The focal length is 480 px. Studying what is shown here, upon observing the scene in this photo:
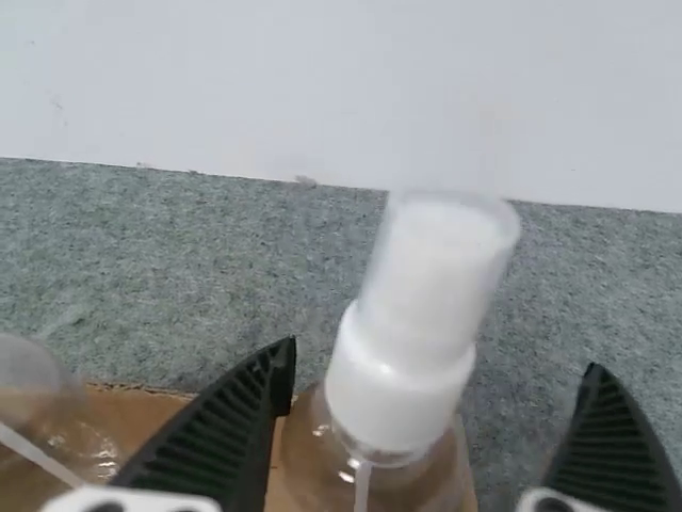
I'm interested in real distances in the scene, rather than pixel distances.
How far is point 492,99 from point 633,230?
0.14 meters

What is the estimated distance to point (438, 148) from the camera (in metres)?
0.34

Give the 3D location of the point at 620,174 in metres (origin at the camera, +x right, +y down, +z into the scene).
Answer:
(0.194, -0.059, 0.347)

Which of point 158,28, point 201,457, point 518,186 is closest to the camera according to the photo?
point 201,457

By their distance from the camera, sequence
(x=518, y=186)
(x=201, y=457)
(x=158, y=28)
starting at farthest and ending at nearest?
(x=518, y=186)
(x=158, y=28)
(x=201, y=457)

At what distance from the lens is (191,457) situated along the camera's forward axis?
0.08 m

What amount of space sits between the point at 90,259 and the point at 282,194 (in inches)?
5.13

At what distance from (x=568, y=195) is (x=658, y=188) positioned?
0.204 ft

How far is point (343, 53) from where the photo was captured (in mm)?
295

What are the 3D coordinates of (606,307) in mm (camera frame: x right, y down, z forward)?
(156, 31, 293)

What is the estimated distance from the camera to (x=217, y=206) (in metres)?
0.34

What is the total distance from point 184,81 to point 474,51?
18.5cm

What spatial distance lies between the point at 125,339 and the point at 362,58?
21.4 cm

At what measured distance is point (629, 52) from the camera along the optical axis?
0.929 ft

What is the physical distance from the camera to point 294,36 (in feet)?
0.95

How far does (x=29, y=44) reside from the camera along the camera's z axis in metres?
0.30

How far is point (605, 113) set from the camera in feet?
1.03

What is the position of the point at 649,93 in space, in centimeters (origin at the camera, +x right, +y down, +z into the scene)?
(18.7, -10.2, 30.1)

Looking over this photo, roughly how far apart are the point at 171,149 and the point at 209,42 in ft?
0.30

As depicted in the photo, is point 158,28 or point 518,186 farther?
point 518,186

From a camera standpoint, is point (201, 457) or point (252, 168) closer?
point (201, 457)

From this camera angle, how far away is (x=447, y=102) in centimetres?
31.4
